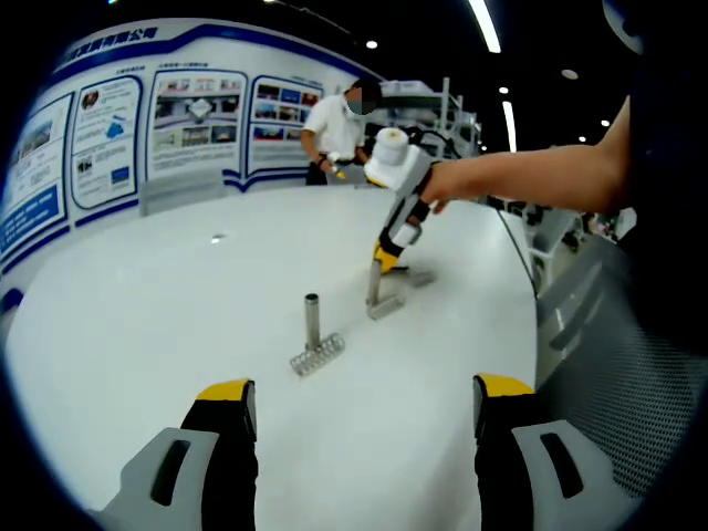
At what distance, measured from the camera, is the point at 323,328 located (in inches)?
9.37

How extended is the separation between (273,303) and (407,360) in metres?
0.165

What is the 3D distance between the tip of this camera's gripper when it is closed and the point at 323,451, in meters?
0.067

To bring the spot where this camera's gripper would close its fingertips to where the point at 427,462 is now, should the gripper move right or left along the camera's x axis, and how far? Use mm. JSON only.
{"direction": "right", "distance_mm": 42}

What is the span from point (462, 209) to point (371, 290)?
1.029 m

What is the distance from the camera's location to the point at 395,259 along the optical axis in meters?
0.320

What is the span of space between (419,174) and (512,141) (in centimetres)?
509.1

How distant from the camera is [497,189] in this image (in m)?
0.247

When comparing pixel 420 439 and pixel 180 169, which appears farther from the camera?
pixel 180 169

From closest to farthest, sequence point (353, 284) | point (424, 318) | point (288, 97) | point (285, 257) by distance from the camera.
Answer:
point (424, 318)
point (353, 284)
point (285, 257)
point (288, 97)

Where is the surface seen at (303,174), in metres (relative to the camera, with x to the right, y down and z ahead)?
(-0.651, -1.118, 2.501)

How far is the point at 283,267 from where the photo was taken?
0.351 meters

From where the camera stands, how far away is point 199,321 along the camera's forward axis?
215 mm

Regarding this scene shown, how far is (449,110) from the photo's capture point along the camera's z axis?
86.93 inches

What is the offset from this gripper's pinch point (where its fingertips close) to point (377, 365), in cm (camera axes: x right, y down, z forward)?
(1.2, 2.6, 8.3)

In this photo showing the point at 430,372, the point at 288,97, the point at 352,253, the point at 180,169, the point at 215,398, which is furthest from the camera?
the point at 288,97

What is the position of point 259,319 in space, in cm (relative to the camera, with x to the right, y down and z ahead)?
(-11.0, 5.3, 23.7)

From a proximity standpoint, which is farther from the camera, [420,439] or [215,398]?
[420,439]

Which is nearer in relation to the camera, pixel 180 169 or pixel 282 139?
pixel 180 169

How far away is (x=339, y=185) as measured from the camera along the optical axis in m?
1.512

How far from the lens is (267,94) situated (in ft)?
5.634

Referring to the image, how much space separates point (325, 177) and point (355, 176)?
261 millimetres

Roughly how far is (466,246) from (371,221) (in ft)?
0.868

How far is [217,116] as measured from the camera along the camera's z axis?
1.468 m

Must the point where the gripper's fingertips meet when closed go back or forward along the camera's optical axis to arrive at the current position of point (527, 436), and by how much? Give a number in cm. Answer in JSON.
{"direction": "back", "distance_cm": 6.7}

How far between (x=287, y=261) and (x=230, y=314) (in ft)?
0.499

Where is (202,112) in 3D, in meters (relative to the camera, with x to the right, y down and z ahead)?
(-1.359, -1.374, 1.336)
